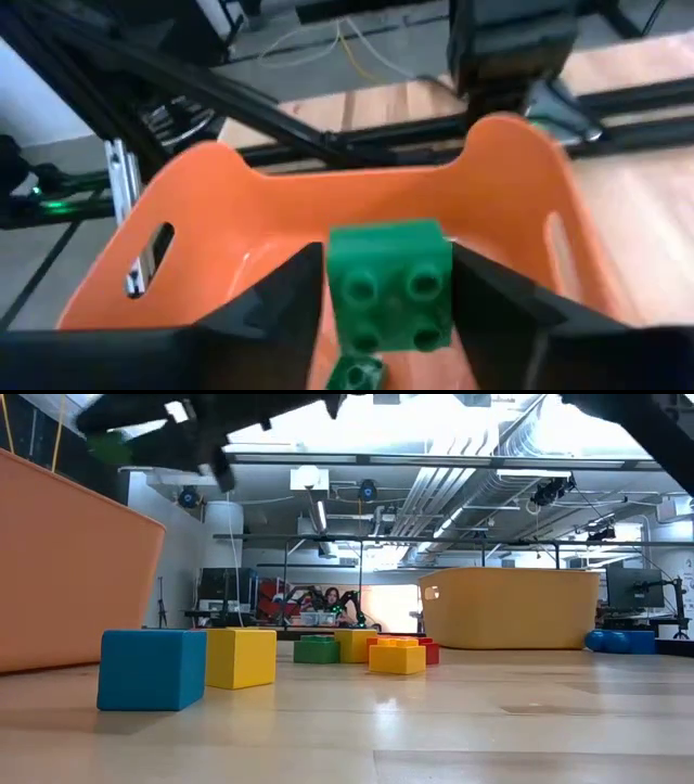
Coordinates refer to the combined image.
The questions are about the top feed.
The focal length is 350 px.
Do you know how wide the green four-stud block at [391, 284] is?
0.031 meters.
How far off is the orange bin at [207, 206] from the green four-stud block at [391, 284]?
0.235 meters.
